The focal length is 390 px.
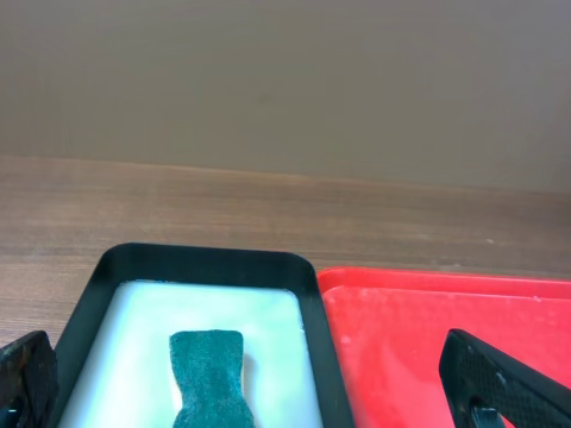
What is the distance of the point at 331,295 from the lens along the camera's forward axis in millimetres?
379

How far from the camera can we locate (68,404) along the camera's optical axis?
0.791 feet

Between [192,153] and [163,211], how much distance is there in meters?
0.157

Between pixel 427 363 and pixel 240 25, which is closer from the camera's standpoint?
pixel 427 363

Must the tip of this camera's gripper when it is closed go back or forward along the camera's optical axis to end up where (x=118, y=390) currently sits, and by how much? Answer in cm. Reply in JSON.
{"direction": "forward", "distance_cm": 16.2}

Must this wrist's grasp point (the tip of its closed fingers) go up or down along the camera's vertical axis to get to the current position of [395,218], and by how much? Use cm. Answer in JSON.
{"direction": "up", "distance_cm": 2.8}

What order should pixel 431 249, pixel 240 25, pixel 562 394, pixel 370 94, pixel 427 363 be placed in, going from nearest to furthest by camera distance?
pixel 562 394, pixel 427 363, pixel 431 249, pixel 240 25, pixel 370 94

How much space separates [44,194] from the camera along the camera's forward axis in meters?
0.477

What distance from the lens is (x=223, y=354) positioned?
0.876 ft

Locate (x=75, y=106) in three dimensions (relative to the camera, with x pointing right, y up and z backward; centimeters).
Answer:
(-31.5, 16.2, -55.1)

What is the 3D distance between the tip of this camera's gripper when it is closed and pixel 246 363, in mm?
218

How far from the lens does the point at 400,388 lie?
11.77 inches

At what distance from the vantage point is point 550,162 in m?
0.682

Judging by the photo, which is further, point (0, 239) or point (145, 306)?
point (0, 239)

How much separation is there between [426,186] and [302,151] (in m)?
0.215

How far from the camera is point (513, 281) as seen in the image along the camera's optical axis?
421mm

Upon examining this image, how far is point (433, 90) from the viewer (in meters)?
0.600

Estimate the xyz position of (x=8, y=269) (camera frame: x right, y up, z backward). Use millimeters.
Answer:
(-267, -54, -347)

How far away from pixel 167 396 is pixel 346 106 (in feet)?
1.563

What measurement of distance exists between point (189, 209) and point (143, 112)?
0.190m

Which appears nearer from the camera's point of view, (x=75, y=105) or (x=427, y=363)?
(x=427, y=363)

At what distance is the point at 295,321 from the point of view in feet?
1.117

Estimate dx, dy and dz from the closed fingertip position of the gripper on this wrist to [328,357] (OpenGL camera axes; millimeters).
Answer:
(41, -71, -191)

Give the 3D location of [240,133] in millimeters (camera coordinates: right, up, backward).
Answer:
(-71, 125, -599)

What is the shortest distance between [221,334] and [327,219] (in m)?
0.270

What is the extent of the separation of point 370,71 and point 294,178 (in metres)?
0.192

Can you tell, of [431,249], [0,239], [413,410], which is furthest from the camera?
[431,249]
